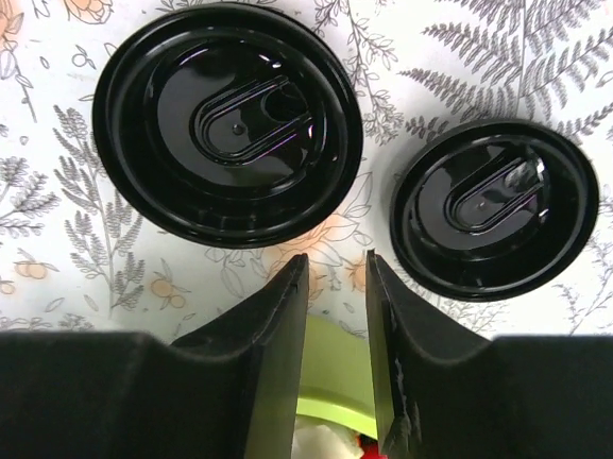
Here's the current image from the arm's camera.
How wide is the black lid at pixel column 227, row 116 where the fingers would close on it? Roughly is fine.
About 89 millimeters across.
